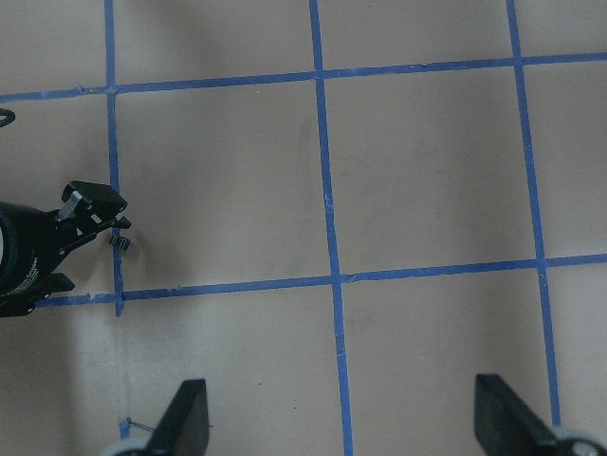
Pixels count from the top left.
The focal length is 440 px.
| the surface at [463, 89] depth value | 522 mm |
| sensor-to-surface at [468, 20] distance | 527 mm |
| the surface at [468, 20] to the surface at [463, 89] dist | 86 mm |
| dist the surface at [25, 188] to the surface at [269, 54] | 323 mm |
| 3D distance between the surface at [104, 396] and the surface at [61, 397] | 49 mm |
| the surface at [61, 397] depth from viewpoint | 492 mm |
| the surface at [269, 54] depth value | 521 mm |
